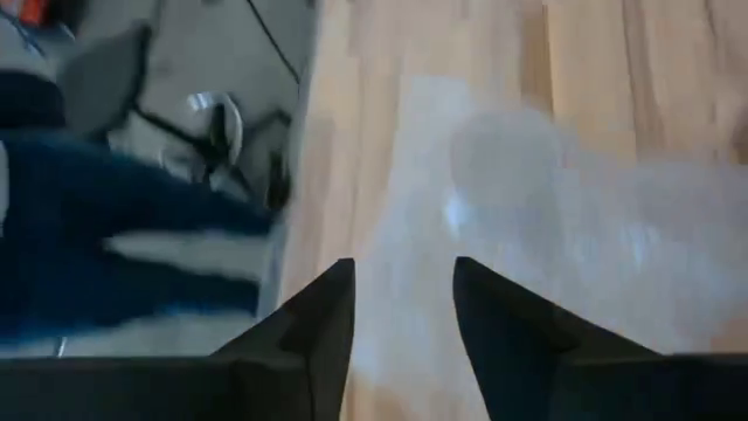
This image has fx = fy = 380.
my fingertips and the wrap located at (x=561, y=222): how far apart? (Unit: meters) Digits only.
0.305

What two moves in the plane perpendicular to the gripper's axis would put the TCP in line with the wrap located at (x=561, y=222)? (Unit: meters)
0.172 to the right; 0.080 down

